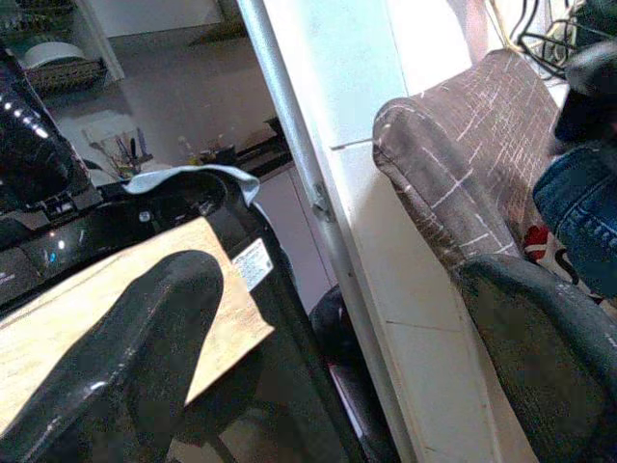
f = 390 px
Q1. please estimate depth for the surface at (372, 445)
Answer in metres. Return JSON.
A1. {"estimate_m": 0.773}

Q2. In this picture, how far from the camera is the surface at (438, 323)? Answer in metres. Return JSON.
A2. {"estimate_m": 0.499}

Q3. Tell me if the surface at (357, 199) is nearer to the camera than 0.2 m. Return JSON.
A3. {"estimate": false}

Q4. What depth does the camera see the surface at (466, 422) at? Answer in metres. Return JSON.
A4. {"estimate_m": 0.557}

